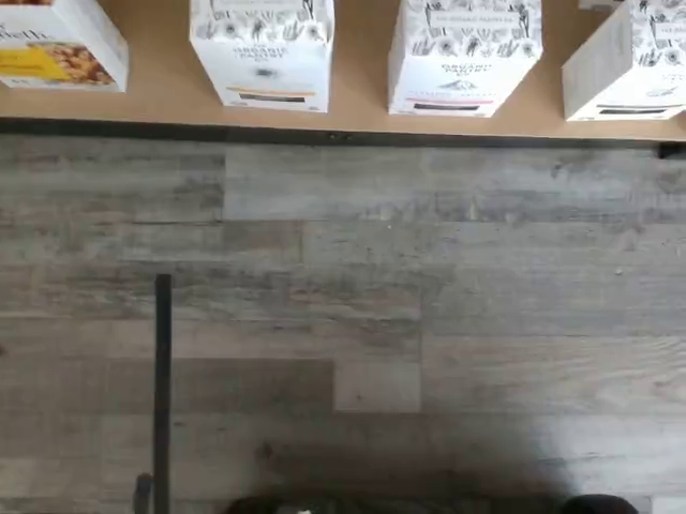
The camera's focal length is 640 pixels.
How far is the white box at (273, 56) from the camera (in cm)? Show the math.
Real size: about 12.2 cm
Endpoints: (198, 56), (331, 56)
Apparent size = 331 - 198 = 133 px
Depth = focal length * real size / apparent size = 640 * 12.2 / 133 = 58.7 cm
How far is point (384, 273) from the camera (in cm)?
80.0
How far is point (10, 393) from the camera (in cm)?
77.7
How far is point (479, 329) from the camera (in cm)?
79.7
